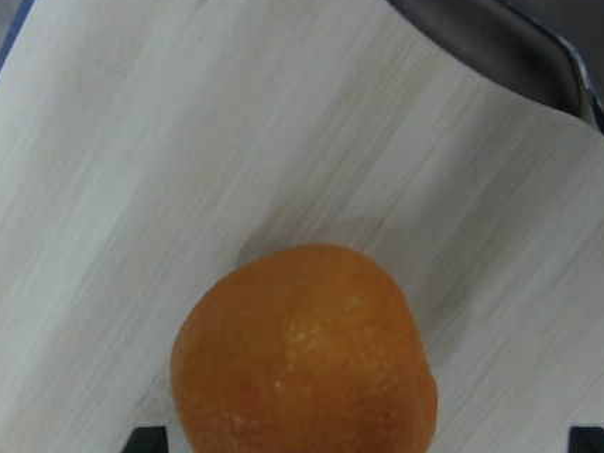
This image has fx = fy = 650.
In this picture, how far from the camera is the orange @ (x=305, y=387)? No need to be exact. Answer: About 16 cm.
Now find how far the spot at pixel (x=459, y=93) is from the spot at pixel (x=562, y=146). No need to be exact. Answer: About 4 cm.
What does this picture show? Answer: A rounded, shiny orange-brown object sits on a pale, streaked wood-like surface, with part of a dark object in the top right corner and dark gripper tips at the bottom edge.
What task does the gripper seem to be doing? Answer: Probably reaching to pick something up
distance from camera to the spot at pixel (x=472, y=412)? No need to be exact. Answer: About 24 cm.
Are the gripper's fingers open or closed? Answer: Open
